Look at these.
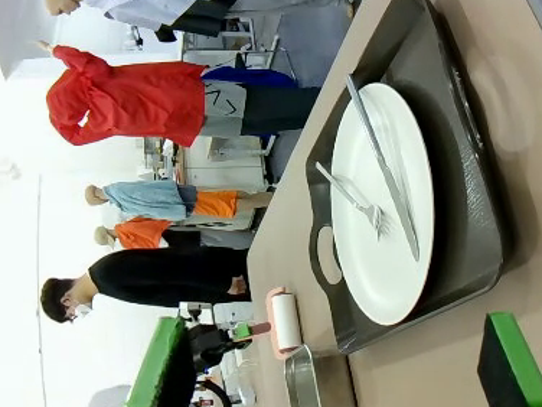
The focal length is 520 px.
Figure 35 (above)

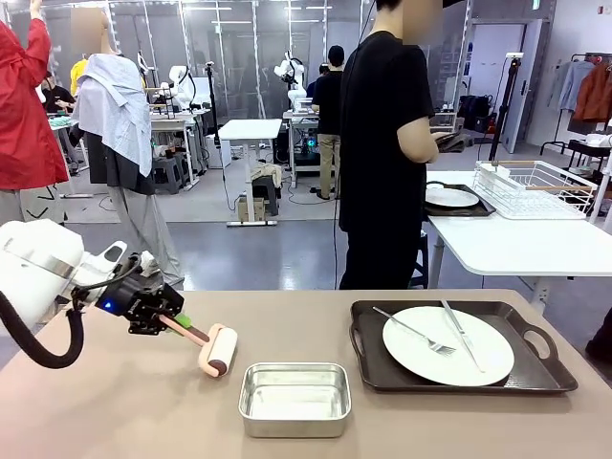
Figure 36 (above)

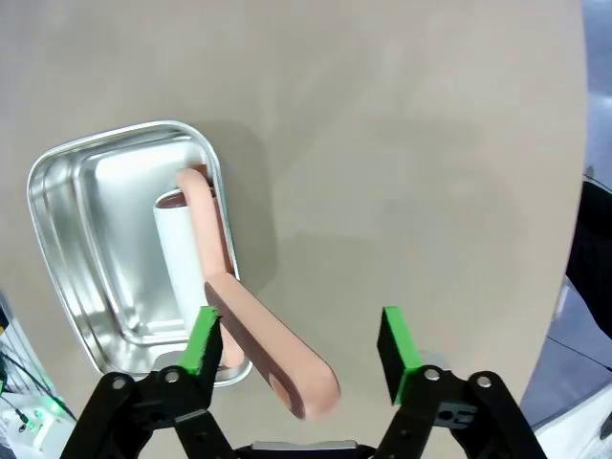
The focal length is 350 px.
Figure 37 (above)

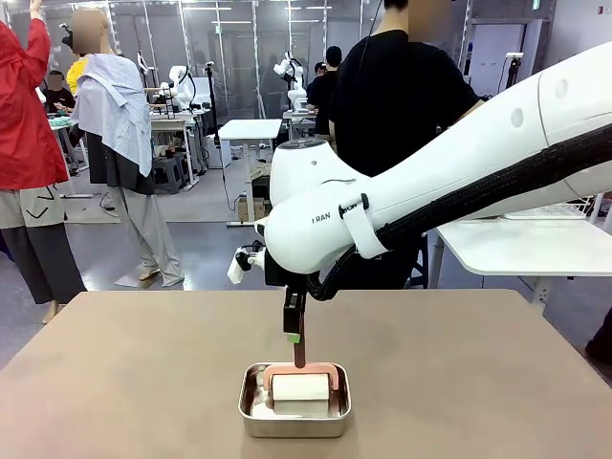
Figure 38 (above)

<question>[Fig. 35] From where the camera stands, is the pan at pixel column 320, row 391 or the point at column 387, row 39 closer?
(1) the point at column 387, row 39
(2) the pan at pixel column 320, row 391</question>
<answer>(1)</answer>
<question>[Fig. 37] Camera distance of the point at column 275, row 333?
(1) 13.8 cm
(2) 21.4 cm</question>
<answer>(1)</answer>
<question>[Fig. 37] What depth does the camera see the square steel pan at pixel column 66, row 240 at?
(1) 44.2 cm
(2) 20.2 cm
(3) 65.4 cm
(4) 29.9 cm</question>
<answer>(2)</answer>
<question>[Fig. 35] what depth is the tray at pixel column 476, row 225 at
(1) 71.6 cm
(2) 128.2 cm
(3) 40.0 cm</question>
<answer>(3)</answer>
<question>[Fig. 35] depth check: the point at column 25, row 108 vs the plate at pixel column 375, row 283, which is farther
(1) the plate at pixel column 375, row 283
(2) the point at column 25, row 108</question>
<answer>(2)</answer>
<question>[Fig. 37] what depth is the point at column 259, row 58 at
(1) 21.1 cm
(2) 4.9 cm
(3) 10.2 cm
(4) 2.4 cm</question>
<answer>(1)</answer>
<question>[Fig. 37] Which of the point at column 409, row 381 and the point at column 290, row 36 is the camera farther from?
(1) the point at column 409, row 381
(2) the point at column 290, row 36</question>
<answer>(2)</answer>
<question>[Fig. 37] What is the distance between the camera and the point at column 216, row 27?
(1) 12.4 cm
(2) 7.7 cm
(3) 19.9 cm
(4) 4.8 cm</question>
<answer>(3)</answer>
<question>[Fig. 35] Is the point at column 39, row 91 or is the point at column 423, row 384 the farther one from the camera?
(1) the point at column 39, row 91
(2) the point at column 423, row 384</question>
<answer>(1)</answer>
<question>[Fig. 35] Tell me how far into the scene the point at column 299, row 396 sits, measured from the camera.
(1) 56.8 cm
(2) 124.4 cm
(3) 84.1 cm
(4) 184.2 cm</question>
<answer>(3)</answer>
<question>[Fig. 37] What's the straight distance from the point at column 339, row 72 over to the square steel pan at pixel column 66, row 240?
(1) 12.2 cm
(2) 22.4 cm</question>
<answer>(2)</answer>
